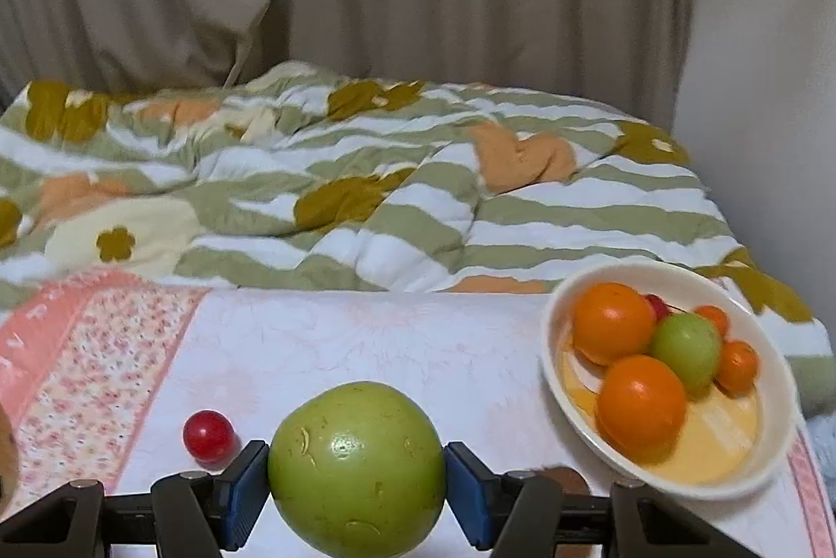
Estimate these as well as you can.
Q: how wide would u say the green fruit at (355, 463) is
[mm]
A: 46 millimeters
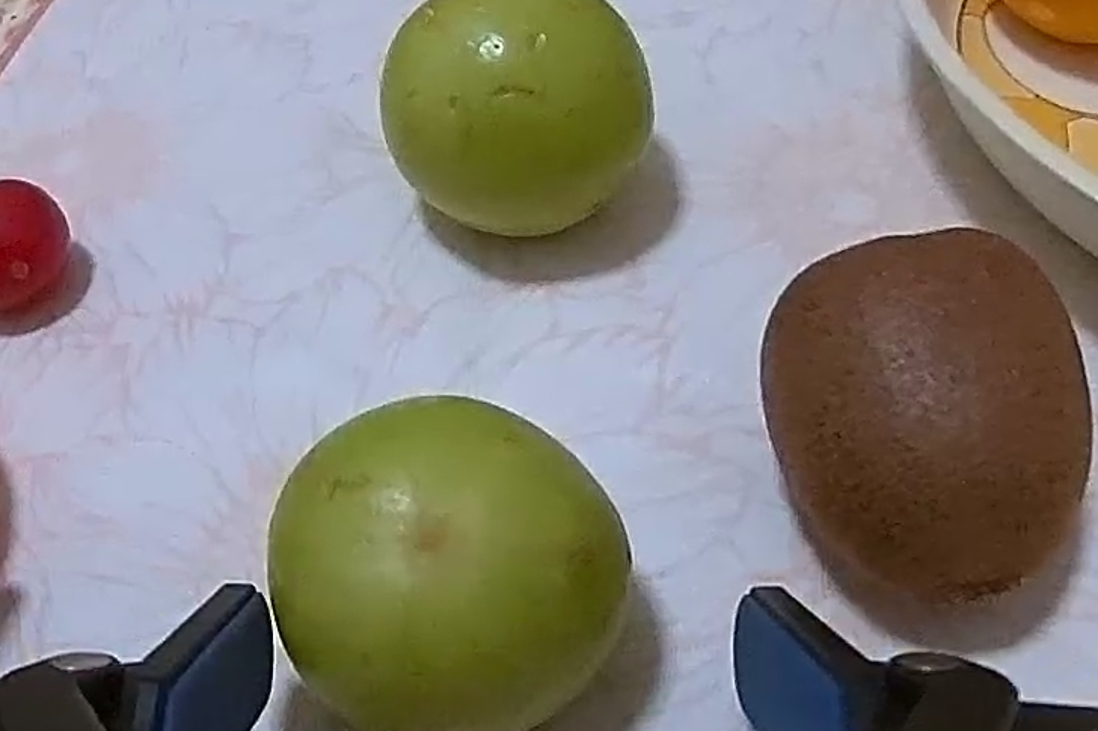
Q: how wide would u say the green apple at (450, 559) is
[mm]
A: 50 millimeters
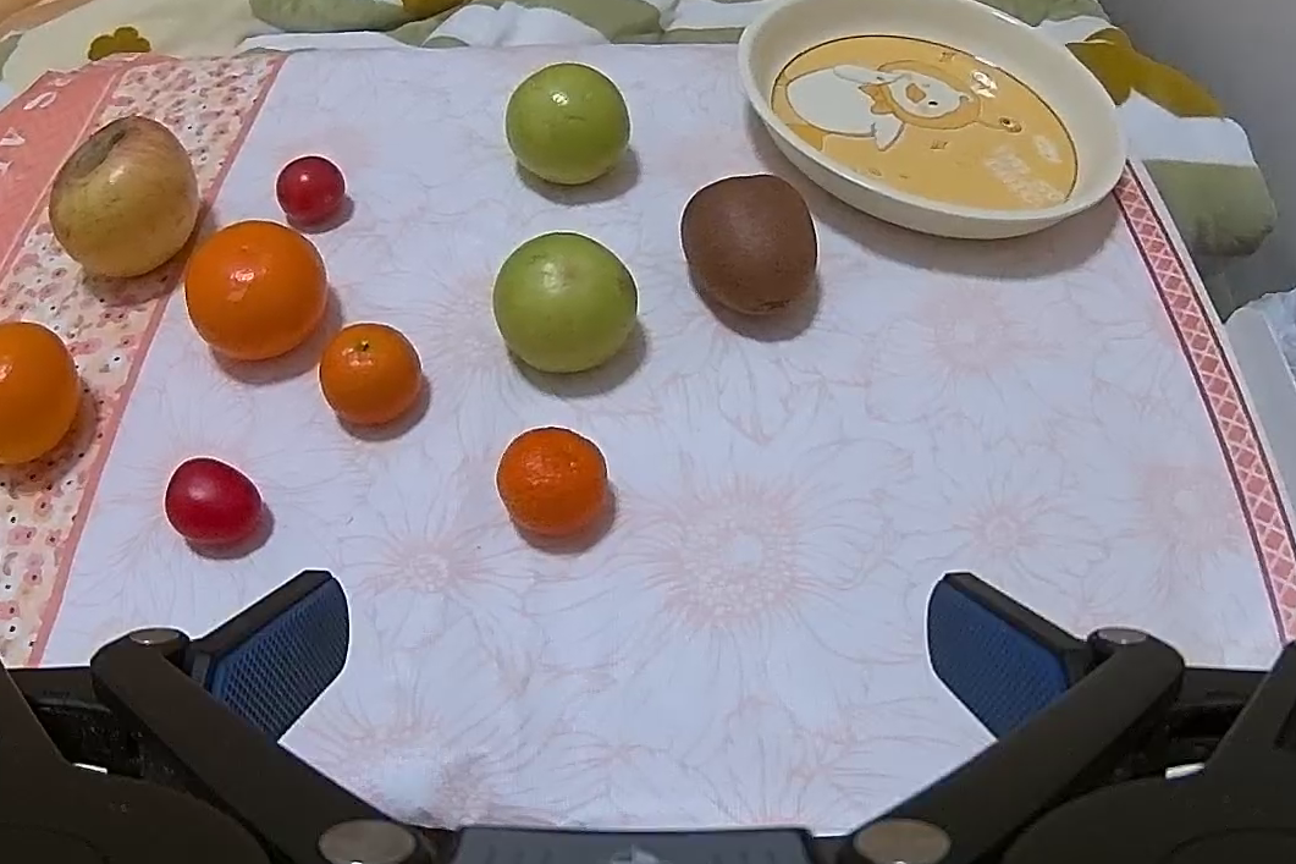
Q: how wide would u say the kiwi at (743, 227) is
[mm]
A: 51 millimeters
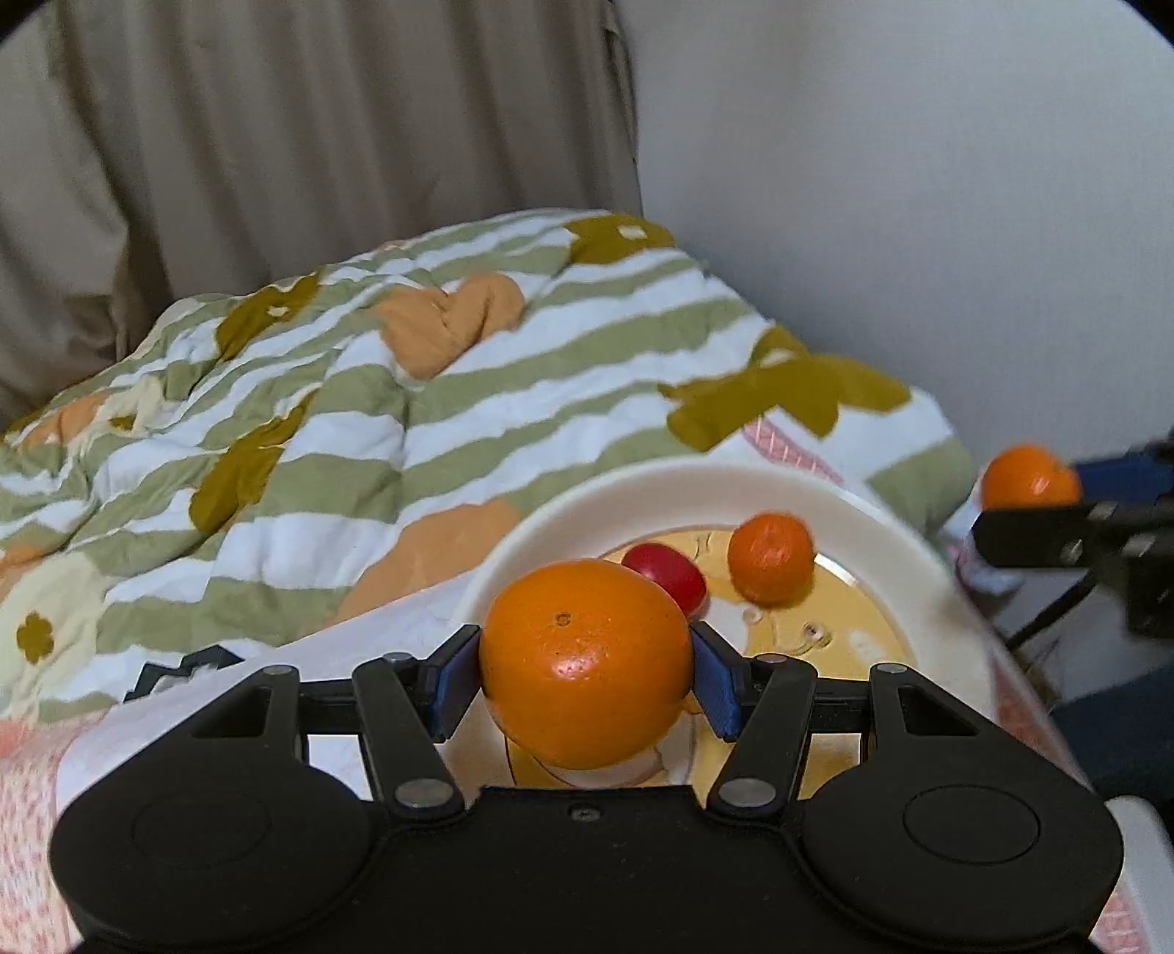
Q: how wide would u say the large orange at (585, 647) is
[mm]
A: 53 millimeters
